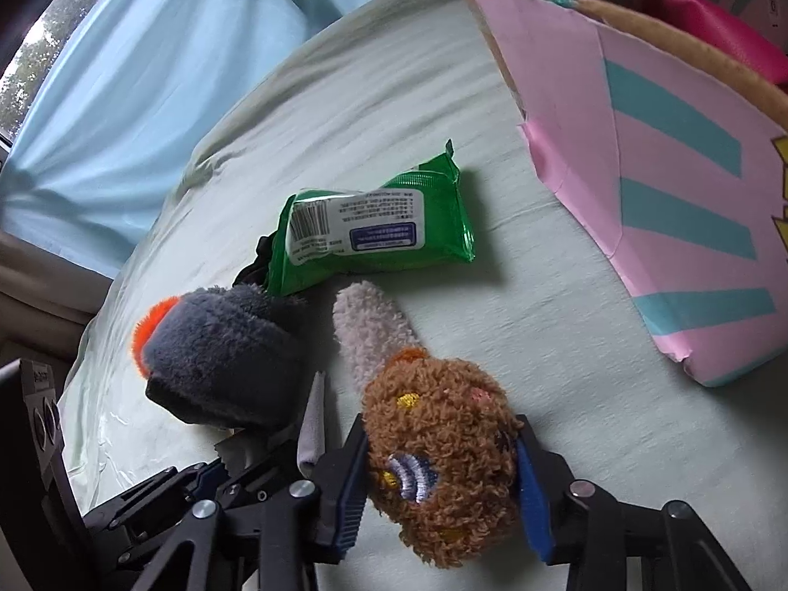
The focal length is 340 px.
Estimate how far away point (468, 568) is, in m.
0.111
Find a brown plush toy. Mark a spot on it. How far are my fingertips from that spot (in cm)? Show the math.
Where the fingertips would meet: at (441, 432), depth ≈ 12.9 cm
Brown plush toy: at (444, 459), depth ≈ 9.1 cm
Forward = object depth - fingertip depth = 9.1 - 12.9 = -3.8 cm
Right of the fingertips ≈ 0.1 cm
Down from the fingertips ≈ -0.3 cm
Total distance = √(forward² + right² + down²) = √((-3.8)² + 0.1² + (-0.3)²) = 3.8 cm
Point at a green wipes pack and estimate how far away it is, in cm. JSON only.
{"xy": [378, 226], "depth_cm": 14.6}
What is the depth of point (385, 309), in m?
0.152
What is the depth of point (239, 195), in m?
0.308
